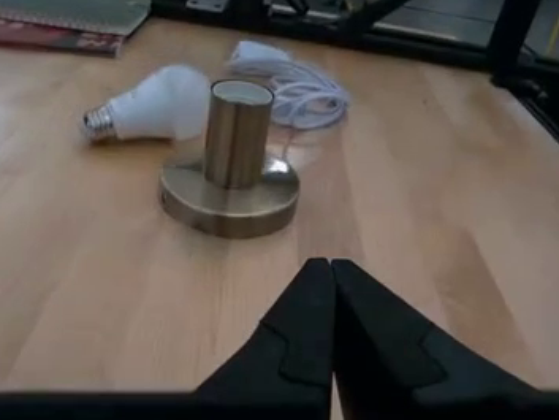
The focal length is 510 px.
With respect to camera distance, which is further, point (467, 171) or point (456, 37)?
point (456, 37)

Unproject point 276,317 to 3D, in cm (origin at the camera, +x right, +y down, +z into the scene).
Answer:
(0.0, 1.6, 7.7)

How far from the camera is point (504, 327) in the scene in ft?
1.017

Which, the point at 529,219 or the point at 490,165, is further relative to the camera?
the point at 490,165

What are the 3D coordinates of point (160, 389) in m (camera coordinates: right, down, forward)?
(-0.055, 0.082, 0.239)

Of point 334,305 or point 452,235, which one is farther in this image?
point 452,235

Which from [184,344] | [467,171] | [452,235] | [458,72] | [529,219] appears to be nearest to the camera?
[184,344]

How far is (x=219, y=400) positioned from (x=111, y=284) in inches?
10.49

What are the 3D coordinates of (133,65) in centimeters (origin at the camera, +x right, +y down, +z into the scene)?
(-15.4, -15.3, 53.7)

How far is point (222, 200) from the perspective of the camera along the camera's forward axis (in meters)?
0.337

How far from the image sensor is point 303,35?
2.302 ft

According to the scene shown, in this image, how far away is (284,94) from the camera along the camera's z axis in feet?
1.563

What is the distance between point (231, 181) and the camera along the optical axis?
345 millimetres

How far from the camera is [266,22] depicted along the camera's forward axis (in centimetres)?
69.0

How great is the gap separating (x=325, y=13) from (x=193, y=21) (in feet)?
0.629

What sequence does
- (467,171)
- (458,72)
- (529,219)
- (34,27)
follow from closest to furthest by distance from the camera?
1. (529,219)
2. (467,171)
3. (34,27)
4. (458,72)

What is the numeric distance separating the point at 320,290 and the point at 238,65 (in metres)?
0.486

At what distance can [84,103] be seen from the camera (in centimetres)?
44.9

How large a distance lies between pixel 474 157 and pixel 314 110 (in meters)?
0.163

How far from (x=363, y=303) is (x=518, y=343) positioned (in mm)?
260

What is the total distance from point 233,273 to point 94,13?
445 millimetres

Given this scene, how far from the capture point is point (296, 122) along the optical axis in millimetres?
474

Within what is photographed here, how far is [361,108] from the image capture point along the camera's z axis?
21.50 inches
